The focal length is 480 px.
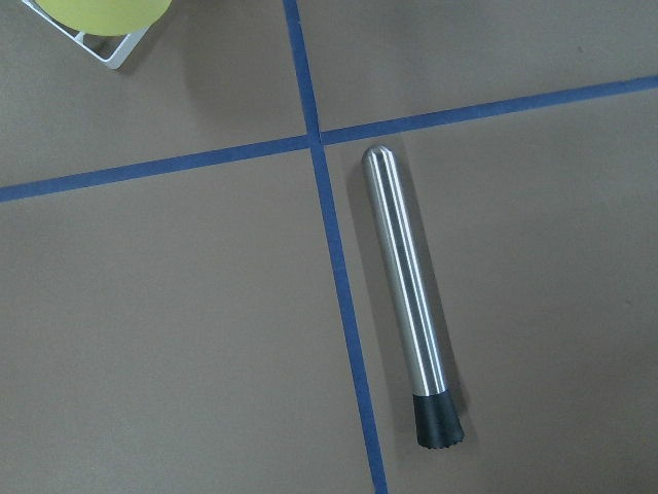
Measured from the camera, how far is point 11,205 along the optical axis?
0.329 metres

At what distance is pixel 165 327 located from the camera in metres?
0.335

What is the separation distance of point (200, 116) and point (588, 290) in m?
0.308

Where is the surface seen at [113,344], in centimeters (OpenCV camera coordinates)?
(-15.0, 6.6, 33.3)

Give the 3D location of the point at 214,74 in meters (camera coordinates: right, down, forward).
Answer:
(-0.081, -0.123, 0.337)

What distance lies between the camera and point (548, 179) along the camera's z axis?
0.351 m

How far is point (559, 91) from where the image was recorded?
1.154ft

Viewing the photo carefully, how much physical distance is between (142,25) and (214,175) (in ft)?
0.356

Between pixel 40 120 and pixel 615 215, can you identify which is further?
pixel 615 215

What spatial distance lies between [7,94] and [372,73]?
255mm

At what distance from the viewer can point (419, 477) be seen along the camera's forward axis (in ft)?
1.133

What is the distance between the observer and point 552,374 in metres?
0.351

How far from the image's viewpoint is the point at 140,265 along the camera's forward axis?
33.4 centimetres

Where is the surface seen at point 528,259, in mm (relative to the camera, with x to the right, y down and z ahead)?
(146, 7, 350)

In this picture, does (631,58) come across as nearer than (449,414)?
No

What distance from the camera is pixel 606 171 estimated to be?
353 millimetres

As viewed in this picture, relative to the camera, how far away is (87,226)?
1.090ft

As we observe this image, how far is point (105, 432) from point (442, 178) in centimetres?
29.8

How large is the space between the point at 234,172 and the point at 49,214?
0.131 m

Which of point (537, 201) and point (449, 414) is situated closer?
point (449, 414)

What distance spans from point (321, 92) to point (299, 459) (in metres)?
0.262
